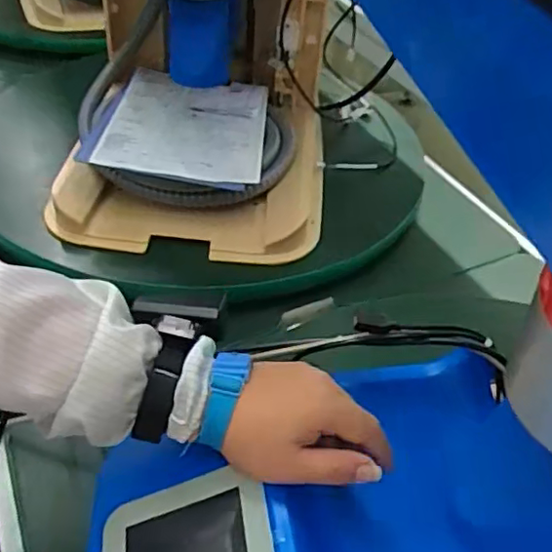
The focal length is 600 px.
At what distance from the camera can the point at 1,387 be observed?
1.284ft

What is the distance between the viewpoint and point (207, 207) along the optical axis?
79.1 centimetres

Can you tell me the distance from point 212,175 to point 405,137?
40.0 centimetres

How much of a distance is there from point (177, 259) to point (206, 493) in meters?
0.36

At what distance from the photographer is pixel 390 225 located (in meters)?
0.82

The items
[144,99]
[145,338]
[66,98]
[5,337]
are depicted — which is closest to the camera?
[5,337]

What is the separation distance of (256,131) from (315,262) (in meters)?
0.21

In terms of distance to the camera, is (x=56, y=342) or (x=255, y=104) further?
(x=255, y=104)

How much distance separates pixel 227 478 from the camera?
1.457 feet

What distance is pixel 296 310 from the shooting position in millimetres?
768

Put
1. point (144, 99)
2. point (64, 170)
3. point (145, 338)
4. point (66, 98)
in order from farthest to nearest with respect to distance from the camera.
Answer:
point (66, 98) → point (144, 99) → point (64, 170) → point (145, 338)

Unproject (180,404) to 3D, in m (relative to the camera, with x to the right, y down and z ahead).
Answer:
(-0.065, 0.088, 0.418)

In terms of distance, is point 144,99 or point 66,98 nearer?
point 144,99

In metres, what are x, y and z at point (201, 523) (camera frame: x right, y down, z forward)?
(-0.072, 0.241, 0.600)

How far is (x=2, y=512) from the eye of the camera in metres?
0.57

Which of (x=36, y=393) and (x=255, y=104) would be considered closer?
(x=36, y=393)

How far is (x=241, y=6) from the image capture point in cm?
89.6

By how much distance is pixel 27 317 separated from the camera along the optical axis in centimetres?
38.5

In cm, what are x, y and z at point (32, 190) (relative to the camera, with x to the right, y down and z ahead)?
(-43.3, -15.2, 107.9)

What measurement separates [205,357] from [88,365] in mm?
82

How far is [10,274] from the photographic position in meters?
0.39

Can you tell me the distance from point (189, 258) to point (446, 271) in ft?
1.21

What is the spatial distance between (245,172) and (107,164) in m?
0.17
